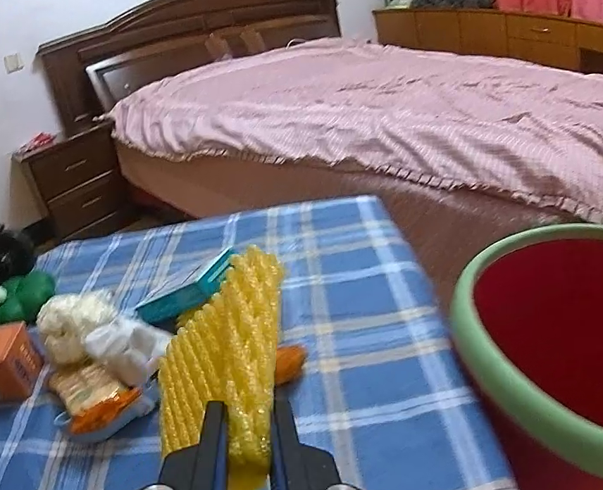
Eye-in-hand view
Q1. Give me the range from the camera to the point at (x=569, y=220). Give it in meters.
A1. Roughly 0.607 m.

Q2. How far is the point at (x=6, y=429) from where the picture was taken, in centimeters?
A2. Roughly 24.9 cm.

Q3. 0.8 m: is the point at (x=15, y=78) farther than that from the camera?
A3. Yes.

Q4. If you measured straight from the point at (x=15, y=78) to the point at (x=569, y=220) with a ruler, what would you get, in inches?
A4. Roughly 87.2 in.

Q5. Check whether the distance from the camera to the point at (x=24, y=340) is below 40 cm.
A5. Yes.

